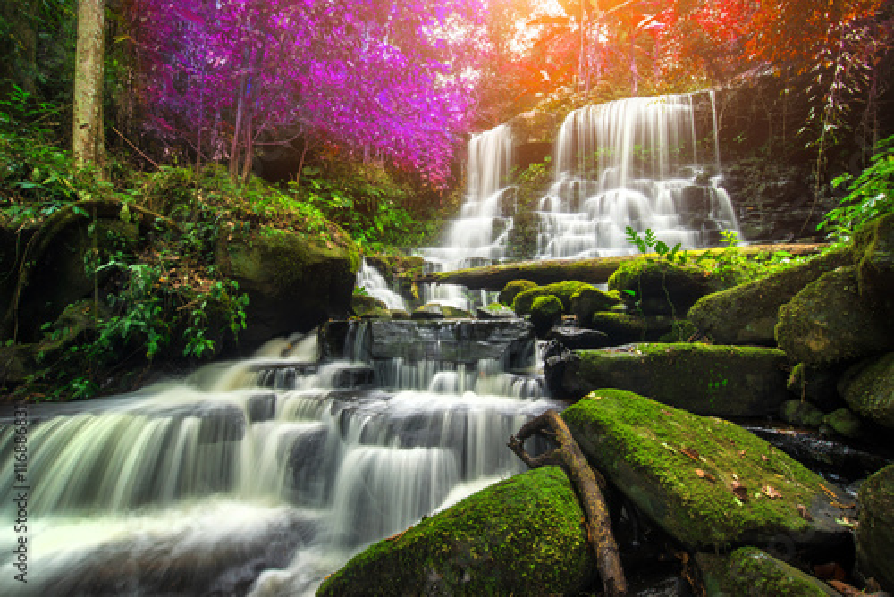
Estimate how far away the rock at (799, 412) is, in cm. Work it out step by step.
Endpoints: (780, 409), (823, 418)
Real size ≈ 37.3 cm
Size in pixels = √((823 − 780)² + (418 − 409)²) = 44 px
Focal length ≈ 380 px
Distance = focal length × real size ÷ size in pixels = 380 × 37.3 ÷ 44 = 322.1 cm
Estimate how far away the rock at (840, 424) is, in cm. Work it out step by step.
Endpoints: (830, 412), (860, 435)
Real size ≈ 28.9 cm
Size in pixels = √((860 − 830)² + (435 − 412)²) = 38 px
Distance = focal length × real size ÷ size in pixels = 380 × 28.9 ÷ 38 = 289.0 cm
